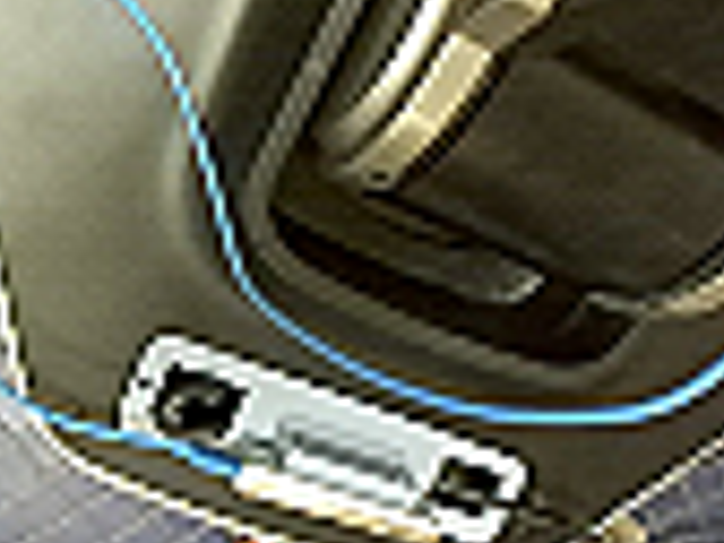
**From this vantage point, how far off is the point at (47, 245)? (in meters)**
It's 0.316 meters away.

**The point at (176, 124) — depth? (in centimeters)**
Estimated at 32.3 centimeters.

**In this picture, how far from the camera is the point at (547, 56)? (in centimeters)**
Its depth is about 27.0 centimeters.

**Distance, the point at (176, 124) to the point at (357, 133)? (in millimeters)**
roughly 86 millimeters

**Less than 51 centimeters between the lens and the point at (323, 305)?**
yes

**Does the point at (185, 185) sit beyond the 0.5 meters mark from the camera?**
no

